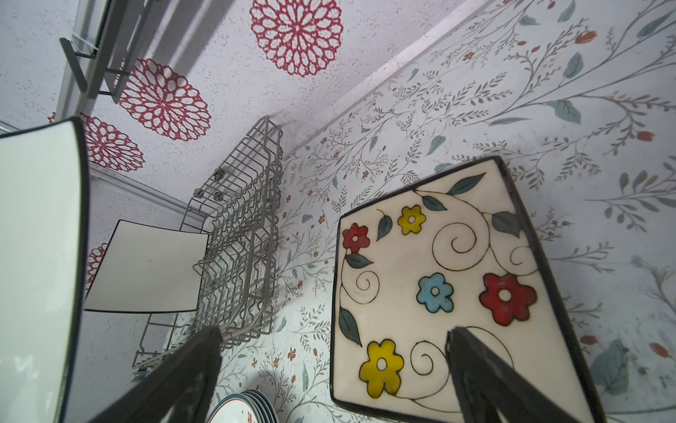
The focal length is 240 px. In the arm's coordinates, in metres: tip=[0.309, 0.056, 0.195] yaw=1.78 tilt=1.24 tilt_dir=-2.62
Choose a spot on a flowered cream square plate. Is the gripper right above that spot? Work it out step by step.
Flowered cream square plate: at (442, 262)
Spot straight below the gripper: (473, 370)
Gap right in the picture ≈ 0.005 m (as if seen from straight overhead; perspective puts the point's pixel left of the landing spot)
Gap up in the picture ≈ 0.086 m
Picture right, in the arm's axes = (cos(yaw), sin(yaw)) = (cos(1.78), sin(1.78)) = (-0.208, 0.978)
Picture up, in the arm's axes = (-sin(yaw), cos(yaw)) = (-0.978, -0.208)
Move = gap right × picture right + gap up × picture up = 0.005 × (-0.208, 0.978) + 0.086 × (-0.978, -0.208) = (-0.085, -0.013) m
New position = tip + move = (0.309, 0.056) + (-0.085, -0.013) = (0.224, 0.043) m
Length of the move = √((-0.085)² + (-0.013)²) = 0.086 m
Lined up (within 0.02 m)? 0.086 ≥ 0.02, so no
